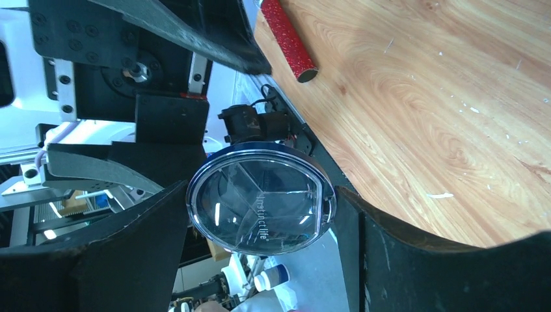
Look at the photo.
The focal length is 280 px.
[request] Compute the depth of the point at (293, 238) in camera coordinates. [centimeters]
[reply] The point at (293, 238) sits about 14.1 centimeters away.
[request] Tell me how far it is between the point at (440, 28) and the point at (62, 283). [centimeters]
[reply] They're about 36.0 centimeters apart.
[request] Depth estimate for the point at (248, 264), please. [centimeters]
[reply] The point at (248, 264) sits about 108.3 centimeters away.
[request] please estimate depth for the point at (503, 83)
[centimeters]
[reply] It's 25.4 centimeters away.
